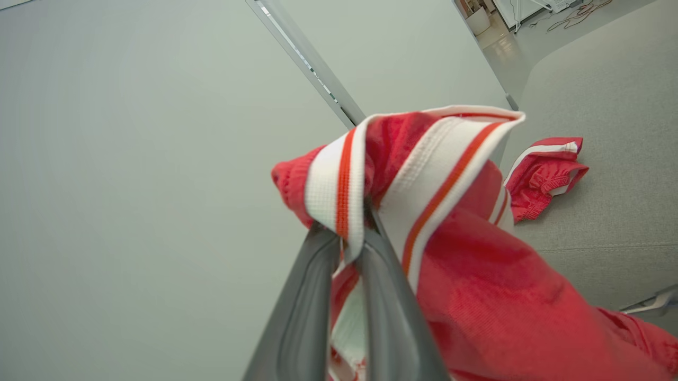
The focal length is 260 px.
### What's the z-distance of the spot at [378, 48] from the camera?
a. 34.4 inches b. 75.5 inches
a. 34.4 inches

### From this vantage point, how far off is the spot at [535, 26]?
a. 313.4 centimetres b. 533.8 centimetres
a. 313.4 centimetres

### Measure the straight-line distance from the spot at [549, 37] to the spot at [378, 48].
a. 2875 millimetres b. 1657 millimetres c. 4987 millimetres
a. 2875 millimetres

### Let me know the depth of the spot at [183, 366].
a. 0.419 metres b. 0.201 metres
a. 0.419 metres

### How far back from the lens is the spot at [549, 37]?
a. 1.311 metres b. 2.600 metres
b. 2.600 metres

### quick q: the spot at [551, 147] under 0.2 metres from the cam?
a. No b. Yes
a. No

